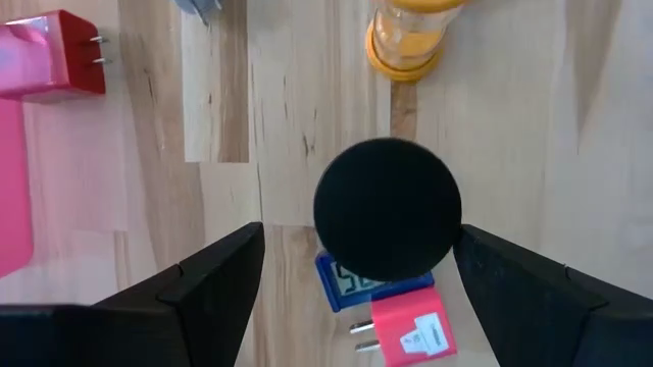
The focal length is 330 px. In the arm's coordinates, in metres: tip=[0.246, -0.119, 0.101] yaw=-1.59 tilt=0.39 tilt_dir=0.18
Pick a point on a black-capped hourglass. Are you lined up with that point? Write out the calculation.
Black-capped hourglass: pixel (386, 208)
Spot straight below the gripper: (359, 243)
Error right in the picture ≈ 0.009 m
Error up in the picture ≈ 0.012 m
Picture right, in the arm's axes = (cos(yaw), sin(yaw)) = (cos(-1.59), sin(-1.59)) = (-0.019, -1.000)
Picture up, in the arm's axes = (-sin(yaw), cos(yaw)) = (1.000, -0.019)
Move = error right * picture right + error up * picture up = 0.009 * (-0.019, -1.000) + 0.012 * (1.000, -0.019) = (0.012, -0.009) m
New position = tip + move = (0.246, -0.119) + (0.012, -0.009) = (0.258, -0.128) m
Length of the move = sqrt(0.012^2 + (-0.009)^2) = 0.015 m
Lined up (within 0.02 m)? 0.015 < 0.02, so yes
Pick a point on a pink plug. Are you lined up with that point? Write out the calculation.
Pink plug: pixel (409, 326)
Spot straight below the gripper: (359, 243)
Error right in the picture ≈ 0.027 m
Error up in the picture ≈ -0.052 m
Picture right, in the arm's axes = (cos(yaw), sin(yaw)) = (cos(-1.59), sin(-1.59)) = (-0.019, -1.000)
Picture up, in the arm's axes = (-sin(yaw), cos(yaw)) = (1.000, -0.019)
Move = error right * picture right + error up * picture up = 0.027 * (-0.019, -1.000) + (-0.052) * (1.000, -0.019) = (-0.053, -0.026) m
New position = tip + move = (0.246, -0.119) + (-0.053, -0.026) = (0.193, -0.145) m
Length of the move = sqrt((-0.053)^2 + (-0.026)^2) = 0.059 m
Lined up (within 0.02 m)? 0.059 >= 0.02, so no
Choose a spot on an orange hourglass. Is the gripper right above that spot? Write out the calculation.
Orange hourglass: pixel (409, 37)
Spot straight below the gripper: (359, 243)
Error right in the picture ≈ 0.021 m
Error up in the picture ≈ 0.082 m
Picture right, in the arm's axes = (cos(yaw), sin(yaw)) = (cos(-1.59), sin(-1.59)) = (-0.019, -1.000)
Picture up, in the arm's axes = (-sin(yaw), cos(yaw)) = (1.000, -0.019)
Move = error right * picture right + error up * picture up = 0.021 * (-0.019, -1.000) + 0.082 * (1.000, -0.019) = (0.082, -0.023) m
New position = tip + move = (0.246, -0.119) + (0.082, -0.023) = (0.328, -0.142) m
Length of the move = sqrt(0.082^2 + (-0.023)^2) = 0.085 m
Lined up (within 0.02 m)? 0.085 >= 0.02, so no
